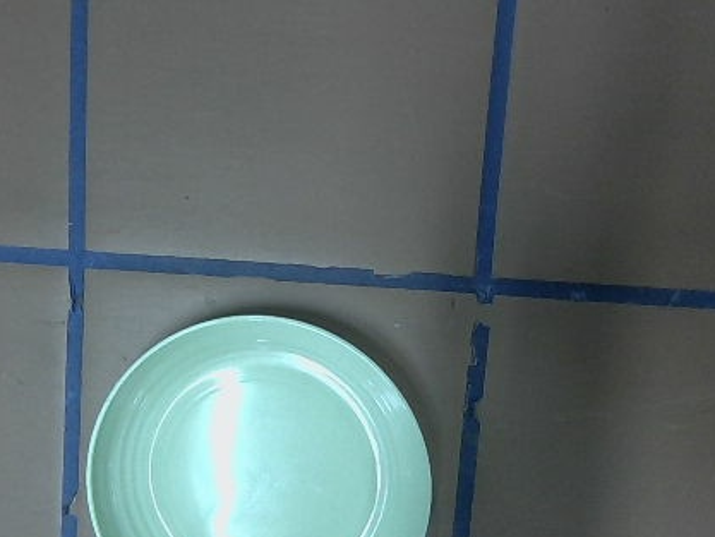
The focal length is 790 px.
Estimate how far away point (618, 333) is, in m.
0.456
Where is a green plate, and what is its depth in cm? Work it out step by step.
Location: (259, 479)
Edges: (86, 484), (431, 484)
Span in the image = 431 - 86 = 345 px
Real span ≈ 20.6 cm
Depth = focal length × real span / span in the image = 790 × 20.6 / 345 = 47.2 cm
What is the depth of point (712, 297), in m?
0.448
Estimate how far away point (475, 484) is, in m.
0.476
